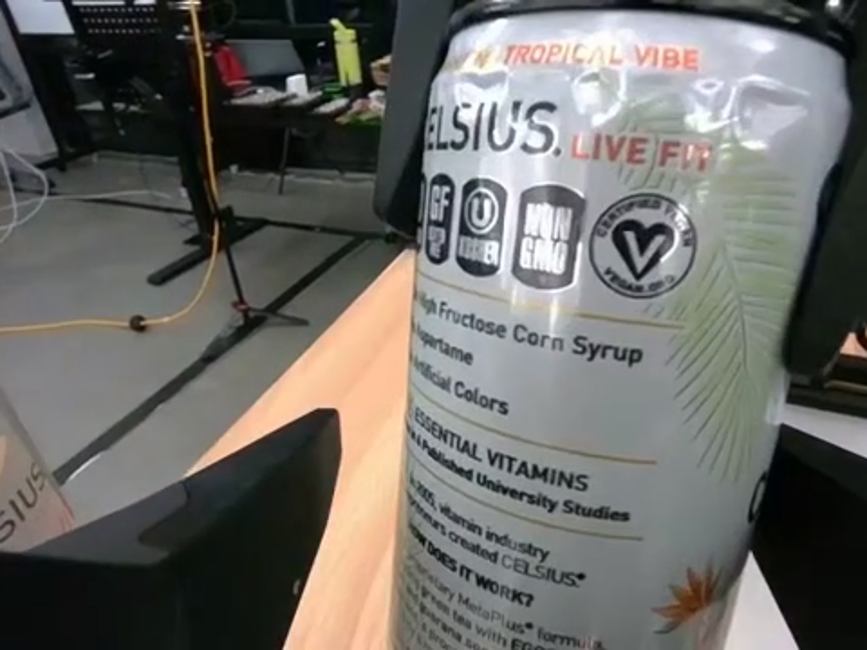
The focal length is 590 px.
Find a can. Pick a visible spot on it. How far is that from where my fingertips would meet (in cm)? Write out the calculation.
Where the fingertips would meet: at (523, 432), depth ≈ 11.0 cm
Can: at (634, 134), depth ≈ 6.0 cm
Ahead = object depth - fingertip depth = 6.0 - 11.0 = -5.0 cm
Right of the fingertips ≈ 0.7 cm
Down from the fingertips ≈ -3.9 cm
Distance = sqrt(ahead^2 + right^2 + down^2) = sqrt((-5.0)^2 + 0.7^2 + (-3.9)^2) = 6.4 cm
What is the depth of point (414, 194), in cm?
8.7
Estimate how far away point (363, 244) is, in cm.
287.3
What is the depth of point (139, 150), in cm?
395.7
